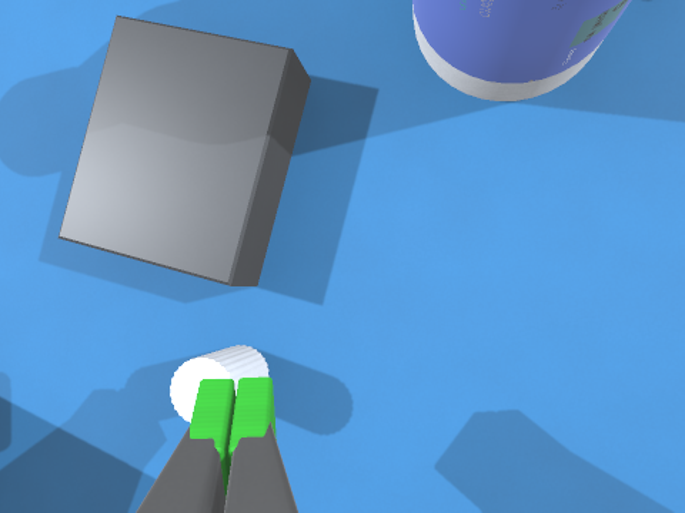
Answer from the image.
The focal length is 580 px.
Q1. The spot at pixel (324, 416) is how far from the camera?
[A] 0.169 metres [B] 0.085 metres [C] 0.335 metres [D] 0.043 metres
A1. A

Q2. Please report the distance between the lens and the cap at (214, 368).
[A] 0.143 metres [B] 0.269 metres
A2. A

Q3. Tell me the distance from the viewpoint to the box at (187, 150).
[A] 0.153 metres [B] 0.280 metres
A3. A

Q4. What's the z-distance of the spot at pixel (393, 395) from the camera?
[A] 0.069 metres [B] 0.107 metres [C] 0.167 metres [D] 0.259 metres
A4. C

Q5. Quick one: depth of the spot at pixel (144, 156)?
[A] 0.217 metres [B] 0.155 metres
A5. B

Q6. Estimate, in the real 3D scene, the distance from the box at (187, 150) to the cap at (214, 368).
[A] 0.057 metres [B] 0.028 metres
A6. A

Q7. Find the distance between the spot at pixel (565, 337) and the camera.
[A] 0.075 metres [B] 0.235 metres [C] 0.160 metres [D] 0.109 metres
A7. C

